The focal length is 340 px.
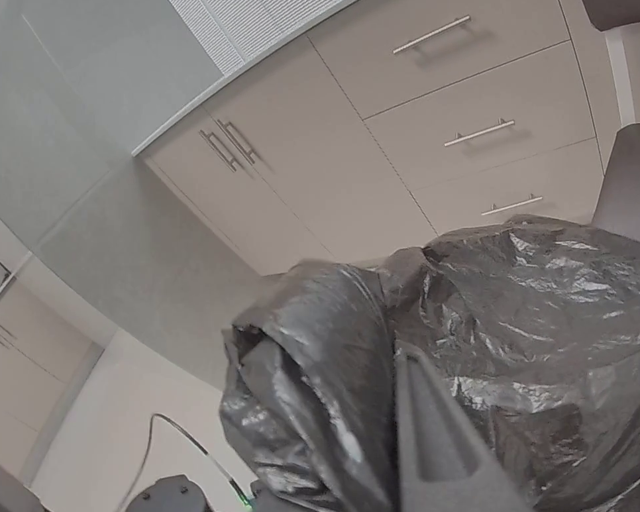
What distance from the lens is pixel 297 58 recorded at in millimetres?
623

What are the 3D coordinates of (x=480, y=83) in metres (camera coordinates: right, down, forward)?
(0.292, -0.310, 0.529)

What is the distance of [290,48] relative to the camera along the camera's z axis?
60.9 cm

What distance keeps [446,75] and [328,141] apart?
31.9 centimetres

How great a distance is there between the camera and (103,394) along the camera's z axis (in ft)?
6.372

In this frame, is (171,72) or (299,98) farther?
(171,72)

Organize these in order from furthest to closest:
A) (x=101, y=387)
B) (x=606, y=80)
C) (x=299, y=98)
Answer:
(x=101, y=387) → (x=299, y=98) → (x=606, y=80)

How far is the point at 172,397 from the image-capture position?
1489 millimetres

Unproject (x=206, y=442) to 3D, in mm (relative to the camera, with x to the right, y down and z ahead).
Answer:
(-412, 668, 1190)

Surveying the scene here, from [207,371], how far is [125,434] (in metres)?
0.791

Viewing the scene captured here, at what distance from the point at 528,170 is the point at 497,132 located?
12.4cm

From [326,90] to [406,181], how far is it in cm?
29.0

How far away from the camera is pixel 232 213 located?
3.787 ft

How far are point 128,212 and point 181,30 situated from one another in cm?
80.3

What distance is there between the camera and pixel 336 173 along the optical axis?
84.6cm

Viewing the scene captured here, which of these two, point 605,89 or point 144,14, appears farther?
point 144,14

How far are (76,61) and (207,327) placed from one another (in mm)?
999

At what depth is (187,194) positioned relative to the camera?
1168 mm

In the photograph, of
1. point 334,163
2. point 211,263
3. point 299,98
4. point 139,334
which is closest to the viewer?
point 299,98

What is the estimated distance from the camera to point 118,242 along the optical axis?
3.380 feet

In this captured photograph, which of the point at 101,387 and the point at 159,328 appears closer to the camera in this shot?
the point at 159,328

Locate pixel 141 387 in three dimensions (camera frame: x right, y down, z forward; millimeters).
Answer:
(-917, 701, 1710)

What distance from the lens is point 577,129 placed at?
1.714 feet
